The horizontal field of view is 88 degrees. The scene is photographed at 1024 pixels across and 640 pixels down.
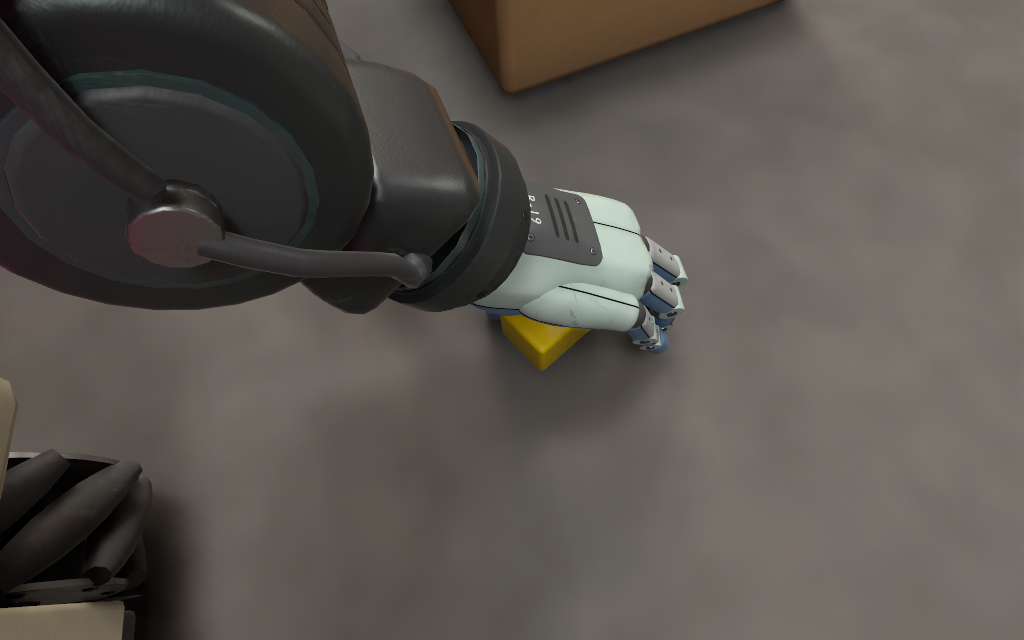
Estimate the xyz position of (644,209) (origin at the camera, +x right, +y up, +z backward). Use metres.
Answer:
(0.085, 0.071, -0.344)

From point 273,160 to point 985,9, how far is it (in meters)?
0.553

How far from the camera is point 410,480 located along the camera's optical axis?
27.8cm

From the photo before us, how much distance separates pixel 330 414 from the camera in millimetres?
295

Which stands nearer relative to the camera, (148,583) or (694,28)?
(148,583)

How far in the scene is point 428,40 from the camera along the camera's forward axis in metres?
0.422

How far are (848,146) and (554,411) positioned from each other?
272 mm

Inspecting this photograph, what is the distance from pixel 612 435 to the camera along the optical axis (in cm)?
28.3

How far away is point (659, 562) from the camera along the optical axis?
0.256m

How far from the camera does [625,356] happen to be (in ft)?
0.990

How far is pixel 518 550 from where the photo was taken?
0.857 ft

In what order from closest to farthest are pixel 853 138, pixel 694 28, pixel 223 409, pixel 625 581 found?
pixel 625 581 < pixel 223 409 < pixel 853 138 < pixel 694 28

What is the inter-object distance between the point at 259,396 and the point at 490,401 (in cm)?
13.1

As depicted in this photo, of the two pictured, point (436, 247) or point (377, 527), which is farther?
point (377, 527)

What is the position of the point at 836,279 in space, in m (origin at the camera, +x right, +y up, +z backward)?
(0.193, 0.024, -0.317)

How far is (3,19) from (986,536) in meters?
0.377

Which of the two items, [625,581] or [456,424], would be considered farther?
[456,424]

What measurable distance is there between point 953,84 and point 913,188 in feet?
0.348

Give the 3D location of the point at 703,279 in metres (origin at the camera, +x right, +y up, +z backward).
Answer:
(0.115, 0.024, -0.321)

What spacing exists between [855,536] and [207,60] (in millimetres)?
311

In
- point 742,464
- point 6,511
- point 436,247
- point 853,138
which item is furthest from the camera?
point 853,138

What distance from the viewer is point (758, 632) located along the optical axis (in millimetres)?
242

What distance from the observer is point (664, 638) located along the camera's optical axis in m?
0.243
